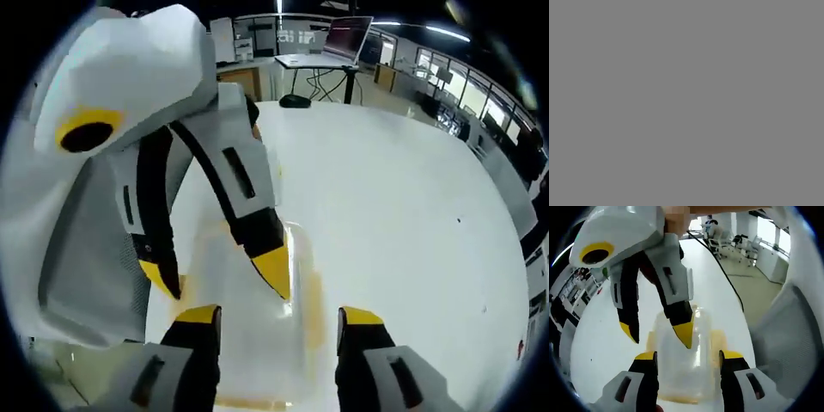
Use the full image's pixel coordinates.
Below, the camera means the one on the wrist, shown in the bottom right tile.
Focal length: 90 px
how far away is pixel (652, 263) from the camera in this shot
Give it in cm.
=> Roughly 6.5 centimetres.
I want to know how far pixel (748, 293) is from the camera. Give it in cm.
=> Roughly 131.8 centimetres.
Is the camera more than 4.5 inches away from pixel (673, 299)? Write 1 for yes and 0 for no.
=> 0
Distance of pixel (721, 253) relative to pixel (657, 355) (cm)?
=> That's roughly 345.5 centimetres.
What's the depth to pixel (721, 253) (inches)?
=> 104.0 inches from the camera.
